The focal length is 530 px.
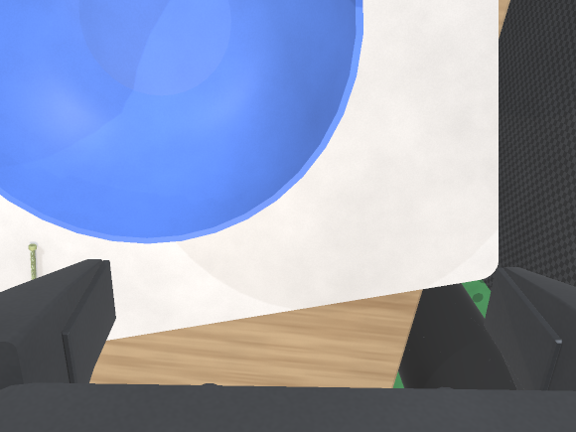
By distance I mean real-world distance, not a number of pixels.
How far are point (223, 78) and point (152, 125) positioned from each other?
4.6 centimetres

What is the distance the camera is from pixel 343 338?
0.363 m

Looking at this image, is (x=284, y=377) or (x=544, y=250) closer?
(x=284, y=377)

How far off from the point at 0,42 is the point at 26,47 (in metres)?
0.012

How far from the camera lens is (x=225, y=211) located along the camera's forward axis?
25.1 centimetres

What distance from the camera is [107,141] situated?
276 mm

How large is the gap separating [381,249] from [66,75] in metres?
0.208

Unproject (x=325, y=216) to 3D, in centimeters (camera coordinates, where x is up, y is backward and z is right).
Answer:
(-0.1, -32.3, 2.3)

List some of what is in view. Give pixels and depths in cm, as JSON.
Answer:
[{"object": "bowl", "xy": [136, 75], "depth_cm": 27.8}, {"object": "bolt", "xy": [33, 260], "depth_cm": 32.1}]

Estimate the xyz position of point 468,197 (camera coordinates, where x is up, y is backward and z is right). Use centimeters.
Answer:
(1.1, -32.2, 10.8)

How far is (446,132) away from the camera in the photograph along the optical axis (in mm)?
305

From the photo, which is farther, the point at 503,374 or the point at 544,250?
the point at 544,250

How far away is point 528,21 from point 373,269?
75.4 cm

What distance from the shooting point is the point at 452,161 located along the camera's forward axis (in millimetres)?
312

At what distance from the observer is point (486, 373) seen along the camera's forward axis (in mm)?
389

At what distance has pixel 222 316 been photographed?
349 millimetres

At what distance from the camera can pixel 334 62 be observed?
23.3cm
